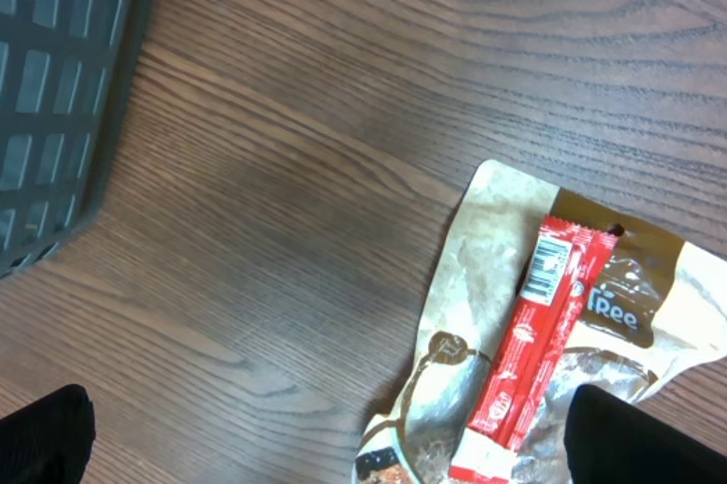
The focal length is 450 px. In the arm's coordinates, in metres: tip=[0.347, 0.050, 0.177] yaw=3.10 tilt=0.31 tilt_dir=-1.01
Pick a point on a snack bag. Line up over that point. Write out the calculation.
Snack bag: at (663, 301)
Where the gripper would land: (375, 248)
Error right in the picture ~ 0.149 m
Error up in the picture ~ -0.017 m
Picture right, in the arm's axes = (cos(yaw), sin(yaw)) = (cos(3.10), sin(3.10)) = (-0.999, 0.042)
Picture up, in the arm's axes = (-sin(yaw), cos(yaw)) = (-0.042, -0.999)
Move = error right * picture right + error up * picture up = 0.149 * (-0.999, 0.042) + (-0.017) * (-0.042, -0.999) = (-0.148, 0.023) m
New position = tip + move = (0.347, 0.050) + (-0.148, 0.023) = (0.199, 0.073) m
Distance to move = sqrt((-0.148)**2 + 0.023**2) = 0.150 m
Lined up before the move (within 0.02 m)? 0.150 >= 0.02, so no
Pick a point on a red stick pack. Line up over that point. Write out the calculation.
Red stick pack: at (572, 255)
Where the gripper would land: (375, 248)
Error right in the picture ~ 0.097 m
Error up in the picture ~ 0.008 m
Picture right, in the arm's axes = (cos(yaw), sin(yaw)) = (cos(3.10), sin(3.10)) = (-0.999, 0.042)
Picture up, in the arm's axes = (-sin(yaw), cos(yaw)) = (-0.042, -0.999)
Move = error right * picture right + error up * picture up = 0.097 * (-0.999, 0.042) + 0.008 * (-0.042, -0.999) = (-0.097, -0.004) m
New position = tip + move = (0.347, 0.050) + (-0.097, -0.004) = (0.250, 0.046) m
Distance to move = sqrt((-0.097)**2 + (-0.004)**2) = 0.097 m
Lined up before the move (within 0.02 m)? 0.097 >= 0.02, so no
